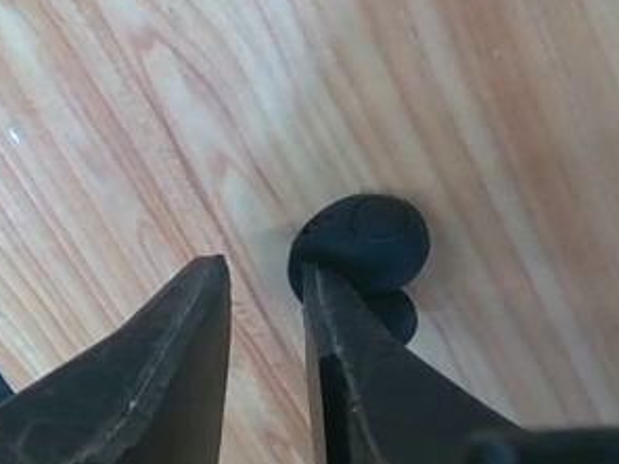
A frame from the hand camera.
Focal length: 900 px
The depth of the point at (113, 450) is three inches.
In camera coordinates, the point at (546, 38) has a depth of five inches.
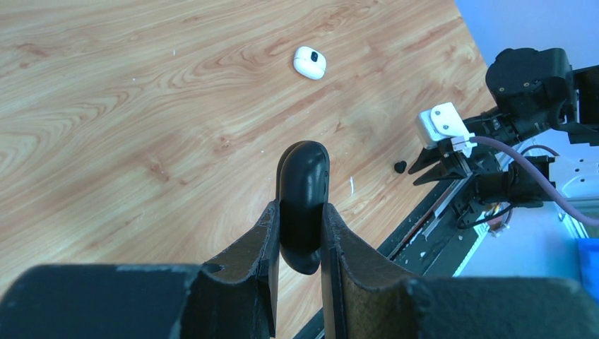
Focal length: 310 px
The depth of the point at (226, 207) is sixteen inches.
In camera coordinates, the point at (22, 44) has a depth of thirteen inches.
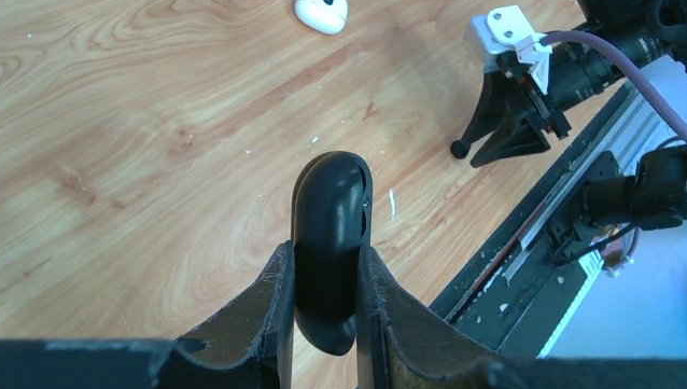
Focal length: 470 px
The depth of the point at (92, 283) is thirteen inches.
In camera coordinates, the point at (56, 71) has a depth of fourteen inches.
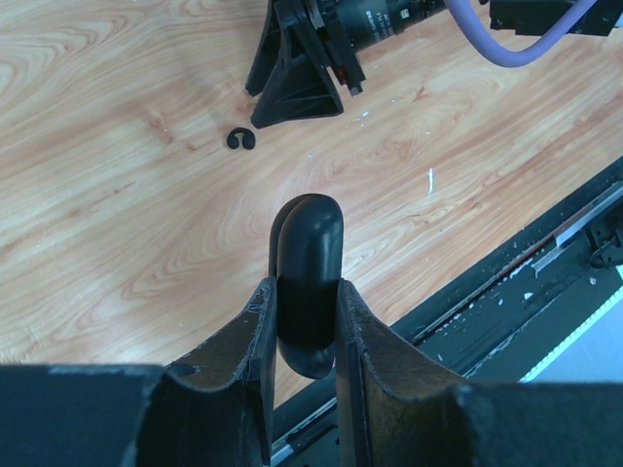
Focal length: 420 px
The depth of the point at (159, 108) is fifteen inches.
In camera coordinates, the point at (413, 239) has a depth of eighteen inches.
